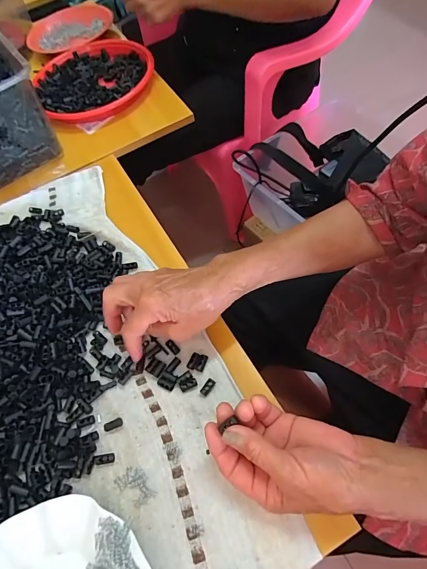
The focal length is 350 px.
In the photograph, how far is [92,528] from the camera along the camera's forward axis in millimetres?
315

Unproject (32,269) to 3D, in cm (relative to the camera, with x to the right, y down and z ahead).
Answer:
(-23.1, -1.9, 44.8)

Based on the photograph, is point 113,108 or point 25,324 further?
point 113,108

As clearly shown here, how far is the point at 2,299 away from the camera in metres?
0.414

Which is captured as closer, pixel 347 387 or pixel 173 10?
pixel 347 387

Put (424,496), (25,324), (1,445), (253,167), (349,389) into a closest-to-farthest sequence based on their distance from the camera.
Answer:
(424,496) < (1,445) < (25,324) < (349,389) < (253,167)

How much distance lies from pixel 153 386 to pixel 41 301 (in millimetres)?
173

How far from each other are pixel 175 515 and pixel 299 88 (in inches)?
33.16

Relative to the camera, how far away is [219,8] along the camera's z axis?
0.606 meters

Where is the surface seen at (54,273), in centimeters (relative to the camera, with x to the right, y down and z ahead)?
(-20.6, -1.4, 45.5)

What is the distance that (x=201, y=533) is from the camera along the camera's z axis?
0.316 meters

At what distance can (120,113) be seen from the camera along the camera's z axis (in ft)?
2.081

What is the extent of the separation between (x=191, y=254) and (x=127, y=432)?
859 mm

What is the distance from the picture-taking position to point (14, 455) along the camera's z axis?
0.349m

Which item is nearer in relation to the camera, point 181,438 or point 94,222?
point 181,438

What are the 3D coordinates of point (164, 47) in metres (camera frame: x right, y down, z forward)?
(-0.123, -0.594, 0.880)

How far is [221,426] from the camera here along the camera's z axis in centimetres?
30.8

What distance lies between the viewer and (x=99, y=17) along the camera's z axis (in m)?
0.808

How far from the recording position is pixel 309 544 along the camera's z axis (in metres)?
0.303

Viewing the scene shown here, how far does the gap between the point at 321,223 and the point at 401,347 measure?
0.598ft

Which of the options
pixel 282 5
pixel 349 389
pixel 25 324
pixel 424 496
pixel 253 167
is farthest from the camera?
pixel 253 167

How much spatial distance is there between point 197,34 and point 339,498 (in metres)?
0.920

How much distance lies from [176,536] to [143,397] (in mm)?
131
